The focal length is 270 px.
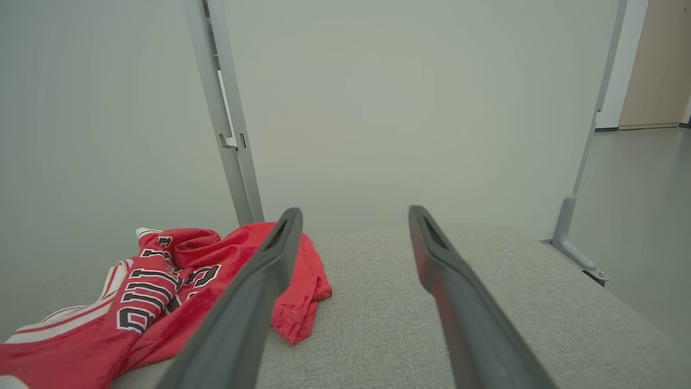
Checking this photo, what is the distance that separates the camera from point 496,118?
0.706 m

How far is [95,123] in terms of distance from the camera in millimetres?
624

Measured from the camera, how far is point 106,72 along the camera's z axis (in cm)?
58.8

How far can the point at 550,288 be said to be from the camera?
304 millimetres

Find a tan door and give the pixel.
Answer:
(655, 65)

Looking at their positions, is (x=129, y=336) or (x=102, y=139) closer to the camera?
(x=129, y=336)

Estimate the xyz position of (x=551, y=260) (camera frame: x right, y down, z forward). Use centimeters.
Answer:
(28.4, 9.3, 36.0)

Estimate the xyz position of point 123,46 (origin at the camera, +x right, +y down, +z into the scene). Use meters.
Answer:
(-0.495, -0.326, 0.574)

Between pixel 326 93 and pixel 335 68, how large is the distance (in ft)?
0.195

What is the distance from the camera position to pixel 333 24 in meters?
0.590

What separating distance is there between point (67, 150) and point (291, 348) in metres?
0.799

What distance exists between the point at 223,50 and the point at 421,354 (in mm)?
674

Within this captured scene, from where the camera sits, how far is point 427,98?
26.33 inches

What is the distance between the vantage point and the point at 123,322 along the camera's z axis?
226 millimetres

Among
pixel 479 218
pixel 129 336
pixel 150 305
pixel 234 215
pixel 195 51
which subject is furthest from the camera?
pixel 479 218

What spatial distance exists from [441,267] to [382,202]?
2.257ft

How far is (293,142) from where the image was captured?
674mm

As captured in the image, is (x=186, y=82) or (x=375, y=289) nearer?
(x=375, y=289)
